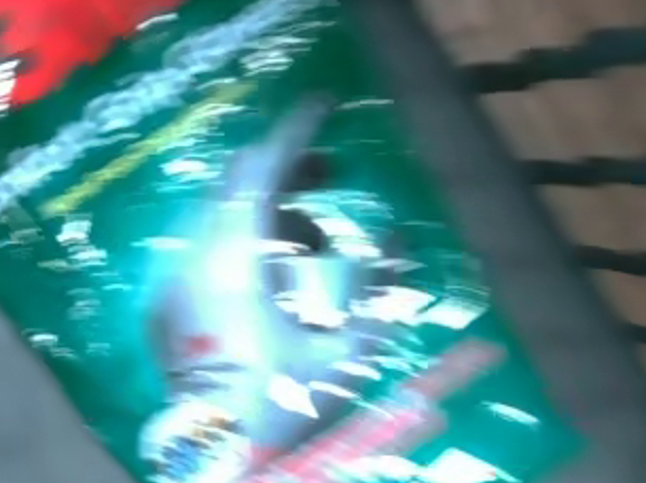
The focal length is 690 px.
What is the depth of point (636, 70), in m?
0.158
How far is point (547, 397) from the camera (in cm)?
23.5
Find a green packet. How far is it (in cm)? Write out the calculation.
Position in the image: (119, 109)
Edges: (7, 313), (351, 34)
Span in the image = √((351 - 7)² + (313 - 34)²) = 443 px
Physical span ≈ 13.0 cm
Distance = focal length × physical span / span in the image = 690 × 13.0 / 443 = 20.2 cm
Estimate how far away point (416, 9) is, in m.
0.198
